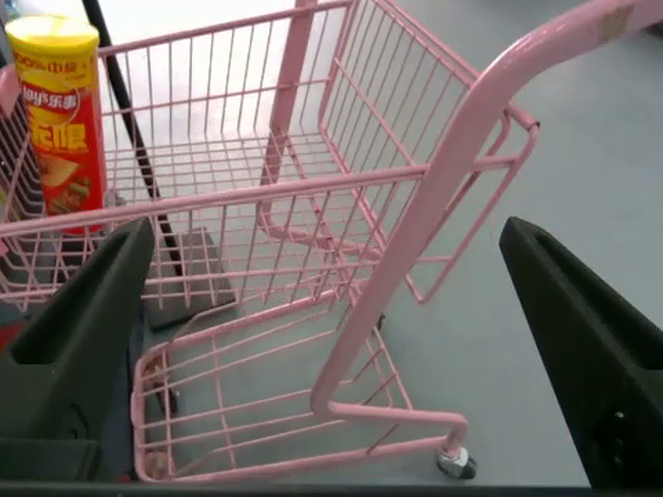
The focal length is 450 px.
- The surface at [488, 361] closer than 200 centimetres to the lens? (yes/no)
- yes
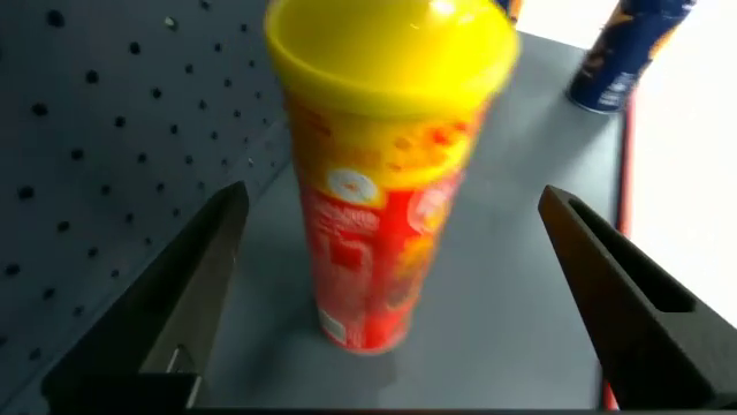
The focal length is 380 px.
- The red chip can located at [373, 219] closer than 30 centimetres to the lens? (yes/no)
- yes
